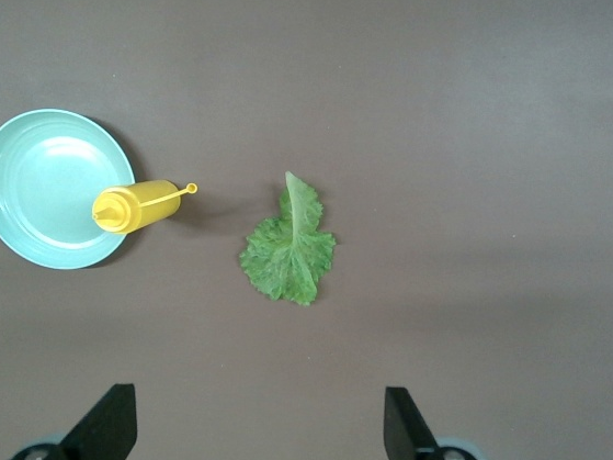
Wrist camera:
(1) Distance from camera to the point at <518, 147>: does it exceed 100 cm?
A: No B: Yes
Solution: A
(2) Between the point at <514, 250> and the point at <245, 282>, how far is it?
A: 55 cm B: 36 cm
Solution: B
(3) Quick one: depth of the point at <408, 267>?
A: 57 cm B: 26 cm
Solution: A
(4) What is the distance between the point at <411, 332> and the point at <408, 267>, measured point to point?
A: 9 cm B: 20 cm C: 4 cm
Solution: A
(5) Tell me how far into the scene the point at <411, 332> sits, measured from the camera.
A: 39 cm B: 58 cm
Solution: B
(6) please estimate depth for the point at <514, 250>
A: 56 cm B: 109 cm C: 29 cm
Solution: A
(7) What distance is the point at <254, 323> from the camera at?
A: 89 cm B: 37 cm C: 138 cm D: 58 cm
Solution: D
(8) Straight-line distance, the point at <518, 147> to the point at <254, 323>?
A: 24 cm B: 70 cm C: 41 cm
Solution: C
